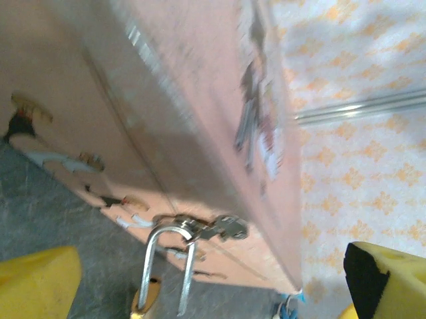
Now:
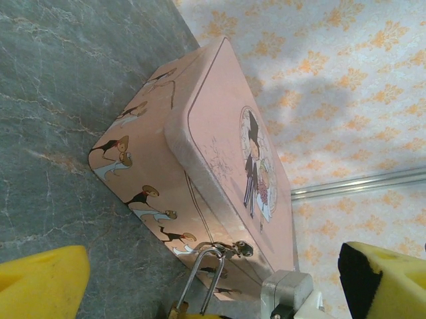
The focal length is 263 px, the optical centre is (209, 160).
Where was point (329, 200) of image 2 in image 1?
[328, 125]
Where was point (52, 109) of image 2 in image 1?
out of view
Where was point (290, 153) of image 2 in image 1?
[290, 70]
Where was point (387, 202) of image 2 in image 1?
[391, 126]
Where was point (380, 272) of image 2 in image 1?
on the gripper
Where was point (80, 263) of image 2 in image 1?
on the gripper
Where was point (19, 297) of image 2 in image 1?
on the gripper
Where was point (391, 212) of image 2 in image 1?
[393, 137]
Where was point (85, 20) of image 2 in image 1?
out of view
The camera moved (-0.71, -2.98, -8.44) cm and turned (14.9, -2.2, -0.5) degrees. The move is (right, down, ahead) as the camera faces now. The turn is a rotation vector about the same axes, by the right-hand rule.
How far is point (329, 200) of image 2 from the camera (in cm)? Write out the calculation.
In image 1: (328, 125)
Lens distortion: small
Without the rotation = (328, 125) rotated by (-14.9, 2.2, 0.5) degrees = (340, 195)
Disparity in x = 340 - 329 = 11 px
Pixels from centre = 340 - 209 = 131 px
Depth = (focal length * move right - pixels from centre * move ahead) / disparity = (263 * (-0.71) - 131 * (-8.44)) / 11 = (-186.73 - (-1105.64)) / 11 = 918.91 / 11 = 83.5 cm
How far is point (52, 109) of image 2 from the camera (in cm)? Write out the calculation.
In image 1: out of view, so can't triangulate
Estimated depth: about 17.2 cm
